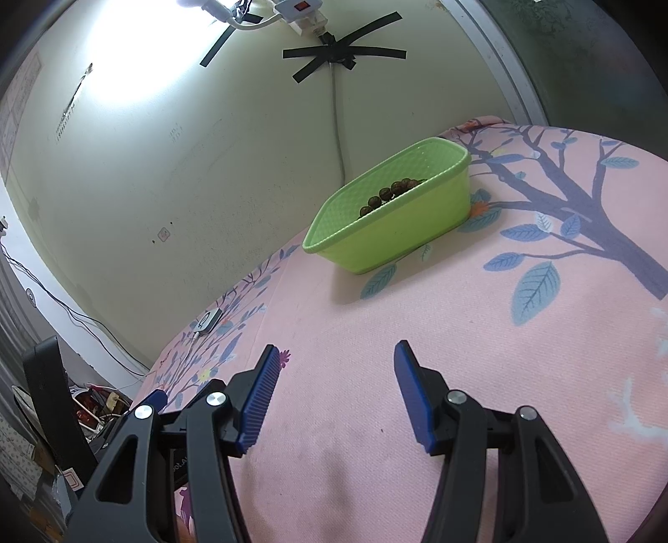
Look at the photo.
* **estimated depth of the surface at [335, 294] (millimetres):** 253
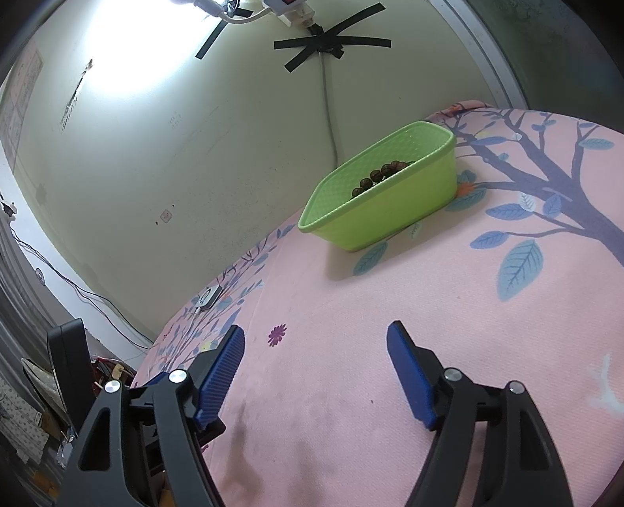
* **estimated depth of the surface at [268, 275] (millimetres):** 368
